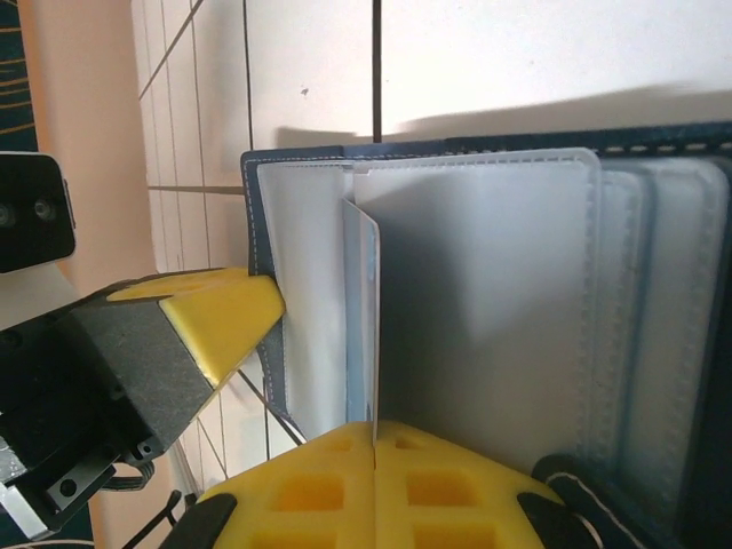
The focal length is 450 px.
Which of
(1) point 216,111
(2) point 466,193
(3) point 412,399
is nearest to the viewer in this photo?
(2) point 466,193

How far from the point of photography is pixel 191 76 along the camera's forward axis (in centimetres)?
27.6

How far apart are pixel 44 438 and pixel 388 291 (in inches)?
5.17

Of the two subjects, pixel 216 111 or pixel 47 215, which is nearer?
pixel 47 215

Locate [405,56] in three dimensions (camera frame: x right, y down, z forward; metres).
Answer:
(0.009, -0.049, 0.098)

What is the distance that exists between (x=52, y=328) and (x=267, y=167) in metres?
0.096

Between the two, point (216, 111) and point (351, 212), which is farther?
point (216, 111)

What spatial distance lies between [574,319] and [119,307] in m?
0.139

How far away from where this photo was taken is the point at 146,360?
153 millimetres

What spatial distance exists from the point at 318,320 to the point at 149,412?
0.255ft

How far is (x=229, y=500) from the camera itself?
62mm

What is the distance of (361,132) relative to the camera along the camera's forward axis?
0.116 m

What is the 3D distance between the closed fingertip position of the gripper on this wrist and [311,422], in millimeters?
62

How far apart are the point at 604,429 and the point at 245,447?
0.240m

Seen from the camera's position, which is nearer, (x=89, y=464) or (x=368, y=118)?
(x=368, y=118)

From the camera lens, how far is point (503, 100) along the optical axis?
77 mm

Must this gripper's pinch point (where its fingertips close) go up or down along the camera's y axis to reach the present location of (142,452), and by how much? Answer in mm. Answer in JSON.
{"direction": "down", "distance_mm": 31}

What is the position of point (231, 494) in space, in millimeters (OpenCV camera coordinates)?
(-19, 30, 63)

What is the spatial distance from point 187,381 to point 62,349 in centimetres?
4.9

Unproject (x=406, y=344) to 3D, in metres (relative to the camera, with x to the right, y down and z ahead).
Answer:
(0.009, 0.015, 0.101)

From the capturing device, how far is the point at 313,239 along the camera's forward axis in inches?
5.06

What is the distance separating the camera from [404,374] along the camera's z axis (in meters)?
0.103

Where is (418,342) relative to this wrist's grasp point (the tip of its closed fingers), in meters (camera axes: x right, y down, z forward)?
(0.009, -0.021, 0.004)

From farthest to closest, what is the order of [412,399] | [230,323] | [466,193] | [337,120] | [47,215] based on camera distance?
1. [47,215]
2. [230,323]
3. [337,120]
4. [412,399]
5. [466,193]

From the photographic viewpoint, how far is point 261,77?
0.573ft

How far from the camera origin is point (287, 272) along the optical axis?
0.494 feet

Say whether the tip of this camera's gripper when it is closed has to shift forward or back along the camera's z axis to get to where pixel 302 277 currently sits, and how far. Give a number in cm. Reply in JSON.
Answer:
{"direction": "forward", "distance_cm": 4.7}
